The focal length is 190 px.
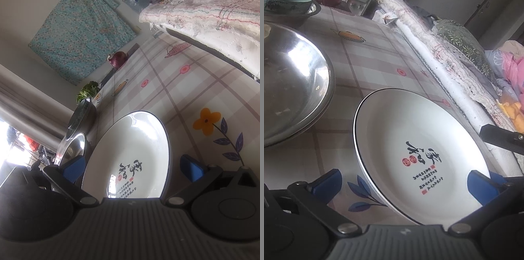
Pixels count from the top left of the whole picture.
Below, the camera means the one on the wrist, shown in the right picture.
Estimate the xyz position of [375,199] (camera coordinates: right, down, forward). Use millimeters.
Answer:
(-17, 61, 164)

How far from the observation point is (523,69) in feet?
2.018

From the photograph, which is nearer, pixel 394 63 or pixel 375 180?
pixel 375 180

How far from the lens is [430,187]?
0.197m

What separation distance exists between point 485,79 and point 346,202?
1.762 feet

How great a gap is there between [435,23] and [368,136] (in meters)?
0.878

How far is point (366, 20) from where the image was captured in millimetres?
497

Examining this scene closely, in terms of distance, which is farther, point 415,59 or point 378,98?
point 415,59

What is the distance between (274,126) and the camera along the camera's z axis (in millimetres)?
151

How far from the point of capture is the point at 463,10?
6.921 ft

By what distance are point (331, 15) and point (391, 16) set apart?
12.77 inches

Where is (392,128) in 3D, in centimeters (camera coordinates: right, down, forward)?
(-0.2, -0.1, 22.1)

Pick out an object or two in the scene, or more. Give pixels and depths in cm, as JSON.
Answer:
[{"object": "table", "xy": [377, 59], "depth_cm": 34.5}, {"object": "white plate", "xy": [418, 155], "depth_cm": 22.0}]

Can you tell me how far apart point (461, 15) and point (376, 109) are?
2.660 meters

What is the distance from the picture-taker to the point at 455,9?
208.4cm

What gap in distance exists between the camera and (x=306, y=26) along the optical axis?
0.298m

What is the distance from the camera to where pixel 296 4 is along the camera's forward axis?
21.8 centimetres

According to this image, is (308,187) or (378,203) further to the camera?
(378,203)
